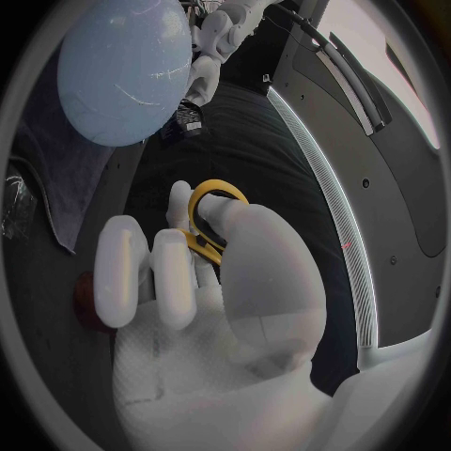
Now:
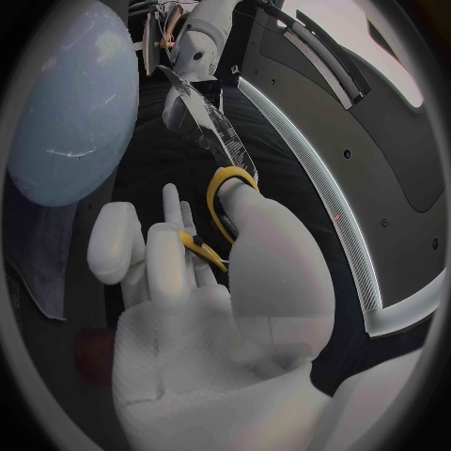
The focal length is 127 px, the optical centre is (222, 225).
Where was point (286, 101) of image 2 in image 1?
[312, 119]
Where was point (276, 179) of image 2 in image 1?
[293, 193]
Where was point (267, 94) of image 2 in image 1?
[294, 108]
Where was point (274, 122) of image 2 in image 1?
[298, 137]
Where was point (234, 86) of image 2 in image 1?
[263, 95]
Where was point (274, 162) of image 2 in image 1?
[293, 175]
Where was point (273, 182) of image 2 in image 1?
[287, 194]
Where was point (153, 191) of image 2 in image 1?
[174, 175]
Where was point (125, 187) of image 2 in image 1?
[147, 165]
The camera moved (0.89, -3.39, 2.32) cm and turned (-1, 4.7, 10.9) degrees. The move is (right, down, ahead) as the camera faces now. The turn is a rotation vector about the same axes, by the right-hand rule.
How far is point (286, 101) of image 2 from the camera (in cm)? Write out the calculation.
In image 1: (312, 119)
Lens distortion: too large to triangulate
Estimated depth ≈ 131.3 cm
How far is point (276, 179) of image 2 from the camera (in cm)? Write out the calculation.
In image 1: (293, 193)
Lens distortion: too large to triangulate
Estimated depth ≈ 107.6 cm
